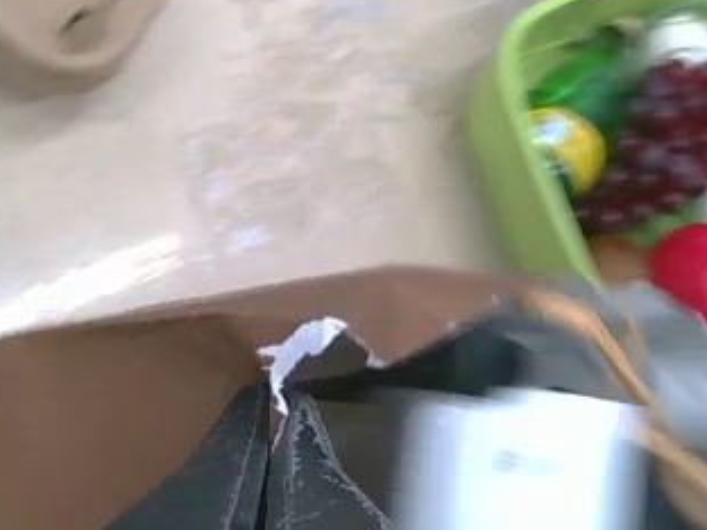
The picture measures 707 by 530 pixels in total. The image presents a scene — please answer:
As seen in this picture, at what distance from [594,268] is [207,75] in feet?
0.881

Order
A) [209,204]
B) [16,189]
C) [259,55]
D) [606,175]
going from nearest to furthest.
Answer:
[16,189], [209,204], [259,55], [606,175]

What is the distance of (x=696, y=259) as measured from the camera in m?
0.554

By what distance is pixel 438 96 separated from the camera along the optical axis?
2.016 ft

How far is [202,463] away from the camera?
0.108 m

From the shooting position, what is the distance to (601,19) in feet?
2.151

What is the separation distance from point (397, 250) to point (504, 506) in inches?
15.88

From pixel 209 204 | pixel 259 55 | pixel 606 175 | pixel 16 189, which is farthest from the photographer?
pixel 606 175

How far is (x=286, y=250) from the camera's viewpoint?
1.710 feet

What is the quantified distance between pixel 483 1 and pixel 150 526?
0.627 meters

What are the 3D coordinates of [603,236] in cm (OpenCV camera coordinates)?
(16.4, -1.9, 58.6)

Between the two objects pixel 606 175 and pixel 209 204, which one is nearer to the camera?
pixel 209 204

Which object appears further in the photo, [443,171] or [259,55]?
[443,171]

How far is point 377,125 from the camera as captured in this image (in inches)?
22.83

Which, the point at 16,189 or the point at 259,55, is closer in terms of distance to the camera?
the point at 16,189

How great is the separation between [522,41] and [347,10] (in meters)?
0.117

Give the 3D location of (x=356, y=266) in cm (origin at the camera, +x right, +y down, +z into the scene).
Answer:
(0.2, 0.1, 54.4)

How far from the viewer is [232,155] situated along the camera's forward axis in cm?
51.8

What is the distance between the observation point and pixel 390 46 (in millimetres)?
603

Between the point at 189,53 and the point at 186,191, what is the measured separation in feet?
0.286

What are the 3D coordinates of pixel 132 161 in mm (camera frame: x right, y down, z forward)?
(-122, -57, 484)

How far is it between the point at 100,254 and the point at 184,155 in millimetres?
79

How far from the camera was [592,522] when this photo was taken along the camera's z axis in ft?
0.545
